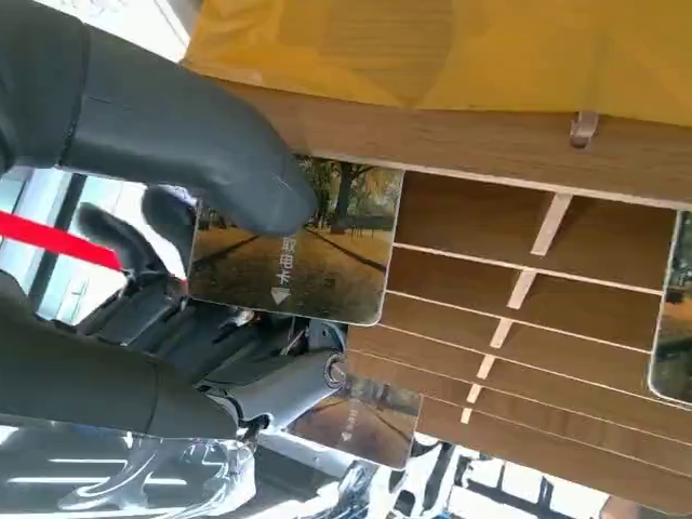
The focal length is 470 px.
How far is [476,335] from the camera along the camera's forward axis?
0.201 m

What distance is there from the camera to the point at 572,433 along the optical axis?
226 millimetres

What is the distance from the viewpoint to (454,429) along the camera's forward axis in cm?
25.0

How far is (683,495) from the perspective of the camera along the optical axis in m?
0.226

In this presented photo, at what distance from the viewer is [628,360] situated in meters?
0.188

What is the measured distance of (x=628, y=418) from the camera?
20.2cm

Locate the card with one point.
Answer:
(296,261)

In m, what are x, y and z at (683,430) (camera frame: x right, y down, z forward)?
(0.134, 0.069, 0.197)

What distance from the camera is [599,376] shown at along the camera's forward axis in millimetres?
189

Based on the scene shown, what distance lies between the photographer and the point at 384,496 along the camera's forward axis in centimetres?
189.1
